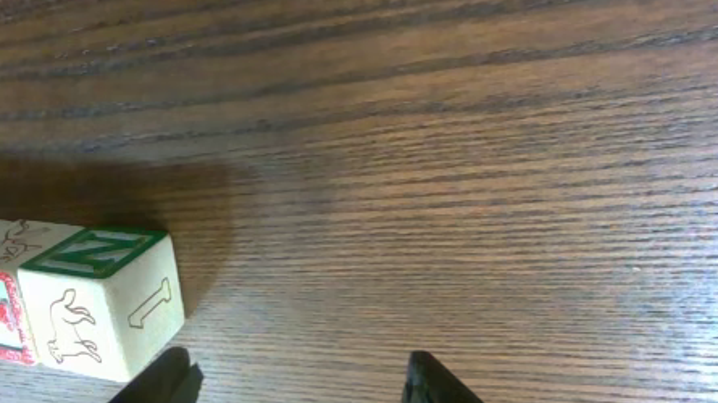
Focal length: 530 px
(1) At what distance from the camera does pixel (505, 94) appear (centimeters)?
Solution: Approx. 11.3 cm
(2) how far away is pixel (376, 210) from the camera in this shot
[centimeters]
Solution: Approx. 12.9 cm
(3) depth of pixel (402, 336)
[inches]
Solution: Approx. 5.5 in
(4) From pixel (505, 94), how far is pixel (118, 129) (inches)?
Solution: Approx. 4.0 in
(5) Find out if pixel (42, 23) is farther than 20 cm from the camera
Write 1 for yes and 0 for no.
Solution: 0
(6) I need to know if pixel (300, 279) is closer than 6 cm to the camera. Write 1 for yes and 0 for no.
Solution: 0
